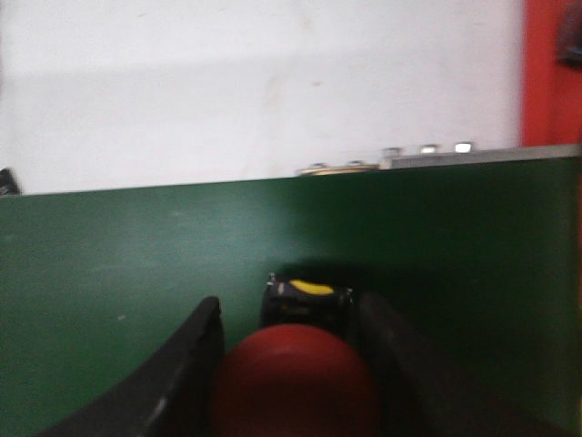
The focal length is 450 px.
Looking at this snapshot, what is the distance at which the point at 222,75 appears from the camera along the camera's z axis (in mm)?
255

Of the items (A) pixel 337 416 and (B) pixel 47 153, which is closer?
(A) pixel 337 416

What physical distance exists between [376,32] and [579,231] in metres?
0.14

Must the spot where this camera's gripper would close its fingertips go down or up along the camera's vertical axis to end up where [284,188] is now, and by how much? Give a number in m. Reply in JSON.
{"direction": "up", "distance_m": 0.040}

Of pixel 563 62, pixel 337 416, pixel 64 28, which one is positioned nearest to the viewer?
pixel 337 416

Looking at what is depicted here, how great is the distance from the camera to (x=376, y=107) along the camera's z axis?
248 millimetres

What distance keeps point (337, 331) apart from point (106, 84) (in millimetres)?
218

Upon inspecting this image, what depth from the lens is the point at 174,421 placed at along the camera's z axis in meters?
0.07

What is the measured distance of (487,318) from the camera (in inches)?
6.85

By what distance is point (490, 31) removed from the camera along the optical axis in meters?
0.24

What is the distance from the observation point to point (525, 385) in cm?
17.3

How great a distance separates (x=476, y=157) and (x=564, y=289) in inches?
2.36

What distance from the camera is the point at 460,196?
0.17m

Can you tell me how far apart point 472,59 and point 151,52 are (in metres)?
0.18

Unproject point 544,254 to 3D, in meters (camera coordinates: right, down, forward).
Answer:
(0.098, 0.018, 0.172)

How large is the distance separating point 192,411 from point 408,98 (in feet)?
0.68

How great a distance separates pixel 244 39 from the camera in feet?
0.83

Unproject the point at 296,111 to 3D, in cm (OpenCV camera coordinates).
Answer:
(0.5, -5.4, 25.2)

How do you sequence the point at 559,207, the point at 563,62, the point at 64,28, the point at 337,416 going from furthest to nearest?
the point at 64,28 > the point at 563,62 > the point at 559,207 > the point at 337,416

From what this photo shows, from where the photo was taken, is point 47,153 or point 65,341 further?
point 47,153

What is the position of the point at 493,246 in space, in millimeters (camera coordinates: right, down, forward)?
(79, 15, 174)

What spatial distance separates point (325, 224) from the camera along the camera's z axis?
0.587ft

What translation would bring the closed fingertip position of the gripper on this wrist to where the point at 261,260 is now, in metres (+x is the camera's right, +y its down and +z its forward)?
(-0.014, -0.011, 0.064)

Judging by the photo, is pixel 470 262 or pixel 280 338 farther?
pixel 470 262

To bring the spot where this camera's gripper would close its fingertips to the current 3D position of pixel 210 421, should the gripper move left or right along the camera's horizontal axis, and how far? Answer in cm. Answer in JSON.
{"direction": "left", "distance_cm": 1.9}

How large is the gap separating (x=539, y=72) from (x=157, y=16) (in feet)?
0.68

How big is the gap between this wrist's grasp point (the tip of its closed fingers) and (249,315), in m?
0.07
